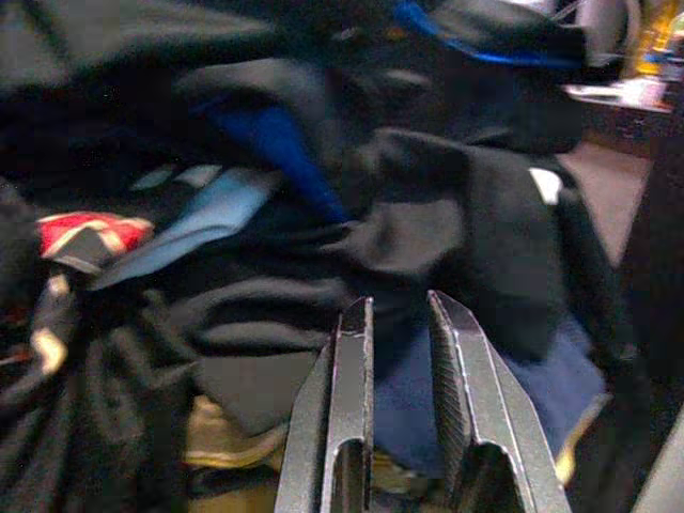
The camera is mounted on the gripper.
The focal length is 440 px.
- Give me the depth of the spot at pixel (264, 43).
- It's 13.5cm away.
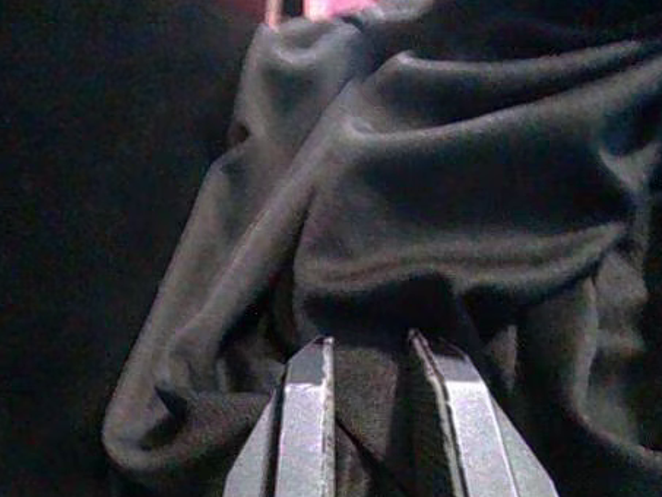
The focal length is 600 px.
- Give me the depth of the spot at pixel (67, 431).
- It's 12.1cm away.
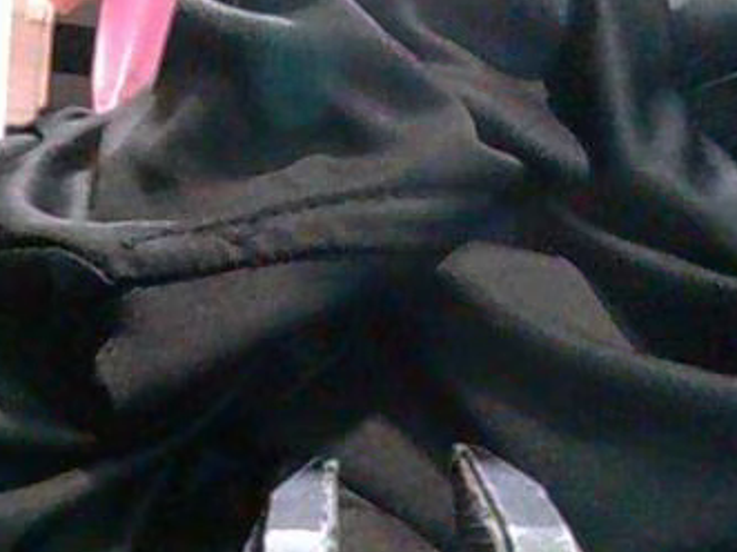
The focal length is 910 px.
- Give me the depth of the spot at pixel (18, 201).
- It's 15.5cm away.
